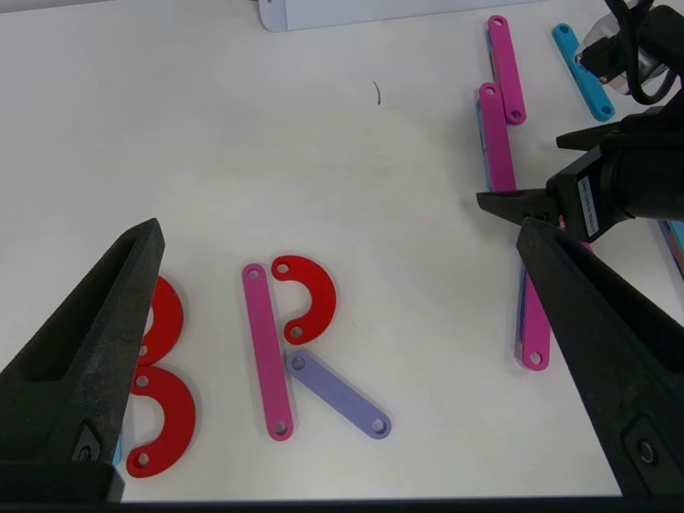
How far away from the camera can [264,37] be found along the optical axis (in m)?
0.441

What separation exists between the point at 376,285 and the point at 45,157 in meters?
0.296

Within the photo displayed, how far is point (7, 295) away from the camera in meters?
0.323

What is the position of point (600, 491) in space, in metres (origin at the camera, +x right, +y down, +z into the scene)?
(0.181, 0.165, 0.335)

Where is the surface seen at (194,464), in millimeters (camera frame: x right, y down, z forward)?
(-99, 139, 302)

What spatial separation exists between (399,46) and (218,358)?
0.343 metres

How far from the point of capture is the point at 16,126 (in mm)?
373

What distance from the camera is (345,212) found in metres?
0.385

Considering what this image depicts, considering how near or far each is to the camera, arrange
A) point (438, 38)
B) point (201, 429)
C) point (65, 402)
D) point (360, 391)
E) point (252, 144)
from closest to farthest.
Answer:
point (65, 402) → point (201, 429) → point (360, 391) → point (252, 144) → point (438, 38)

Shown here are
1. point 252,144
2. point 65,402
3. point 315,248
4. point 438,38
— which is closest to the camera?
point 65,402

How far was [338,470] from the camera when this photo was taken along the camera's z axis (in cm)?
31.4

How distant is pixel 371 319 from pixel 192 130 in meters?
0.224

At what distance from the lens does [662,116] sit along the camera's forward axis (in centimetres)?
29.0

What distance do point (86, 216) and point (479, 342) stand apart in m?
0.325

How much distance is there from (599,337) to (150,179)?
0.359 m

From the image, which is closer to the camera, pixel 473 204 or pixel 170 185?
pixel 170 185

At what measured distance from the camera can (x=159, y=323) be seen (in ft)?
1.061

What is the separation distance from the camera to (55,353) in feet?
0.253

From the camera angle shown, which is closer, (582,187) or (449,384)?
(582,187)

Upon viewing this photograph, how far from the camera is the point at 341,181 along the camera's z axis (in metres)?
0.395

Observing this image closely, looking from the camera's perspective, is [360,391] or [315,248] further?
[315,248]

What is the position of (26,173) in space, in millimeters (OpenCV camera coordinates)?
(-261, -69, 359)

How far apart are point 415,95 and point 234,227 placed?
0.707 ft
